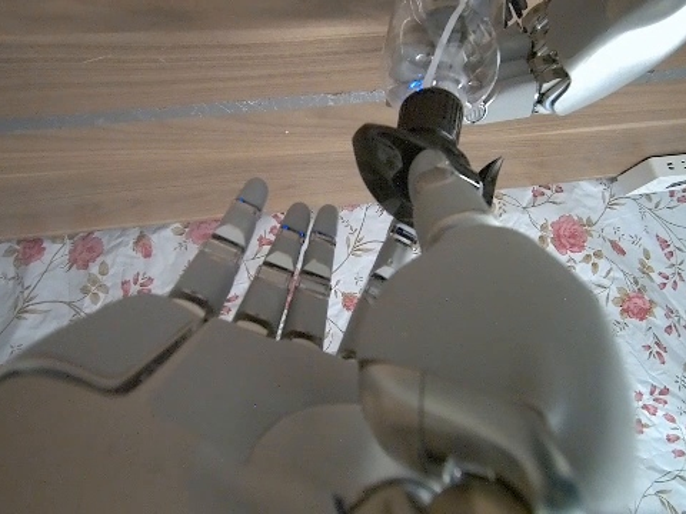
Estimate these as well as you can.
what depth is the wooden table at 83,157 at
It's 38.8 cm away.
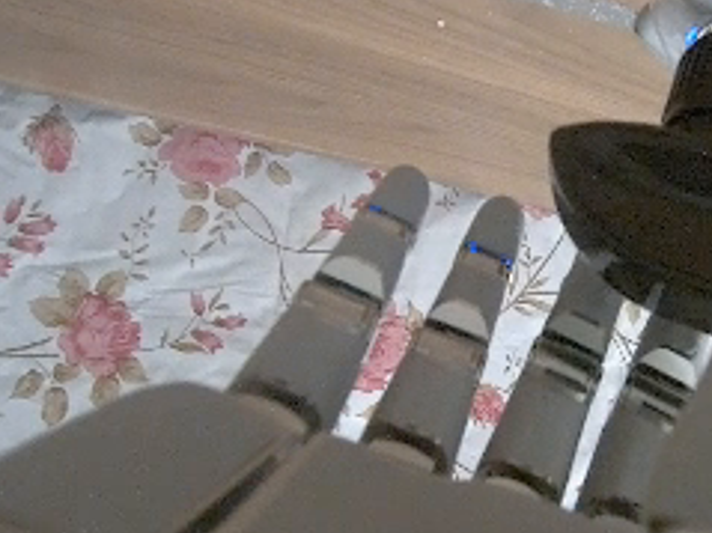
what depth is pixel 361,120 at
It's 54.2 cm away.
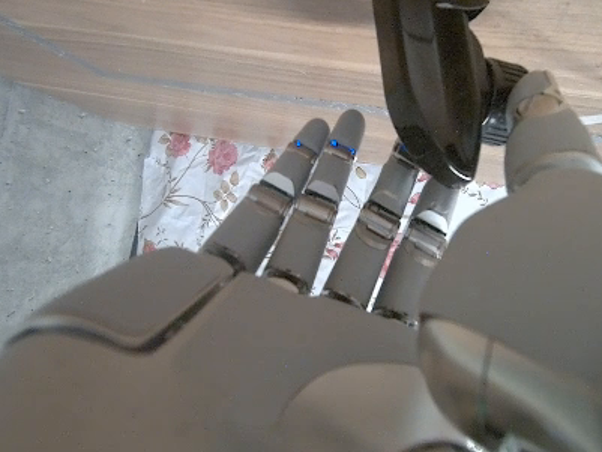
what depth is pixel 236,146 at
It's 65.3 cm away.
